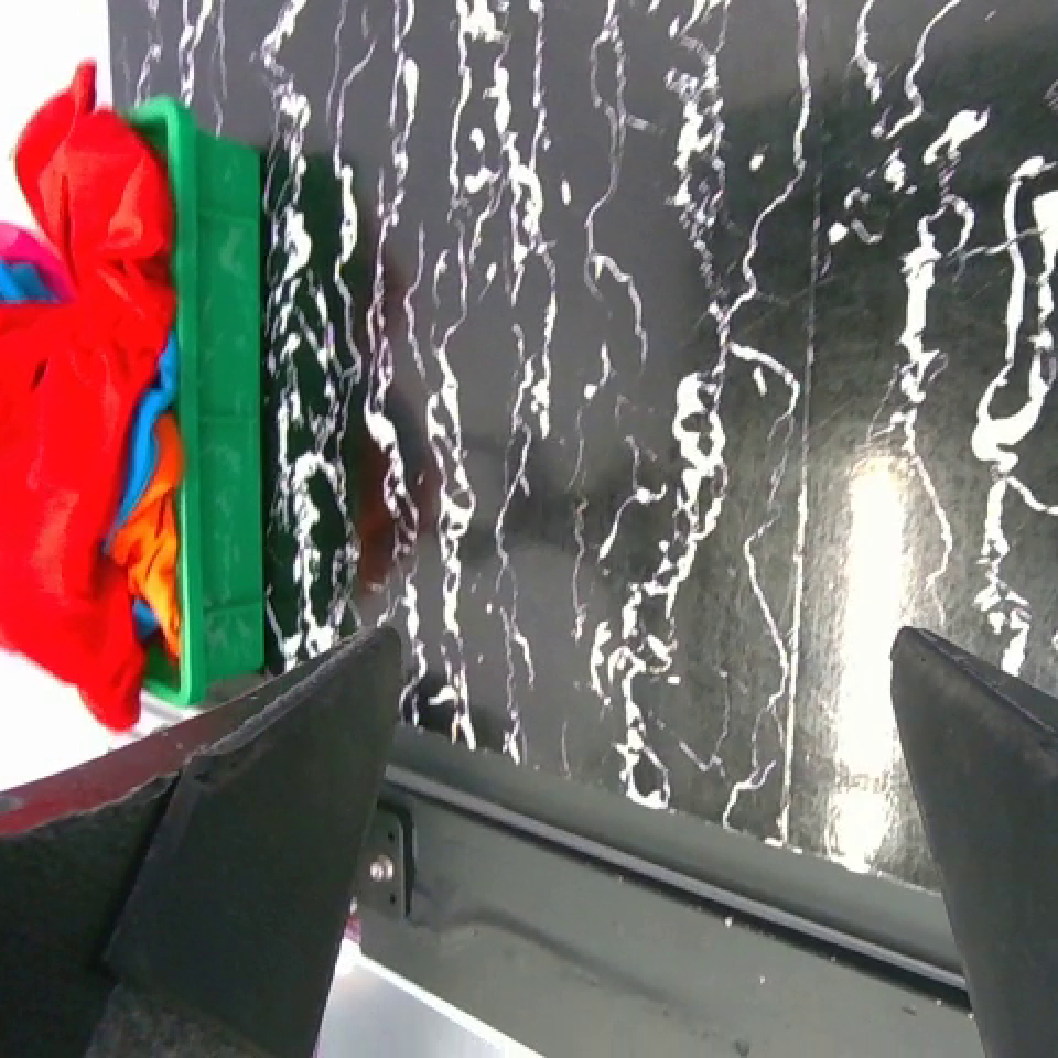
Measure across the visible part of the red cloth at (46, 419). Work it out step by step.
True size ≈ 36.3 cm
Opposite edges: (26, 656), (77, 70)
Size in the image = sqrt((77 - 26)^2 + (656 - 70)^2) = 588 px
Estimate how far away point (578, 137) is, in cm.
40.3
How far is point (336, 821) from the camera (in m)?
0.121
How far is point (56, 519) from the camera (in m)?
0.471
